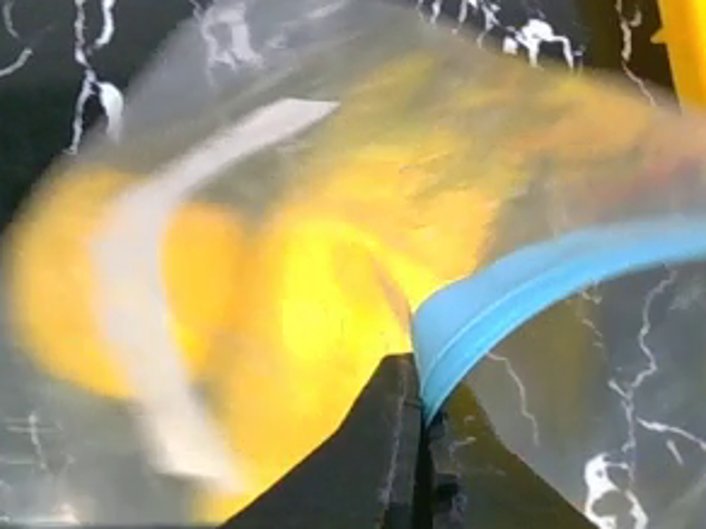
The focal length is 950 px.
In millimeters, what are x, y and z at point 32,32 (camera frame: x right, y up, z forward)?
(-130, 95, 397)

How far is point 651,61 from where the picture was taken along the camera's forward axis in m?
0.412

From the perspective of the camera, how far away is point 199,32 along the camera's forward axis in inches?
15.75

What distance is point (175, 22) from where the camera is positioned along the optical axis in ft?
1.315

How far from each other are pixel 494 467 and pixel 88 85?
33.0 cm

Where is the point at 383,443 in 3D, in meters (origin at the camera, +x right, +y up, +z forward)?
(0.004, -0.021, 0.110)

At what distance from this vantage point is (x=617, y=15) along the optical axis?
0.414 metres

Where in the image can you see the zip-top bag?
(269, 201)

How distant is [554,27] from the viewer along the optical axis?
411 mm

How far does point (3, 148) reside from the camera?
389mm

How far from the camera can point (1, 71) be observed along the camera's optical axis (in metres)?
0.394

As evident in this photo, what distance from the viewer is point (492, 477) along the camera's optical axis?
101 mm
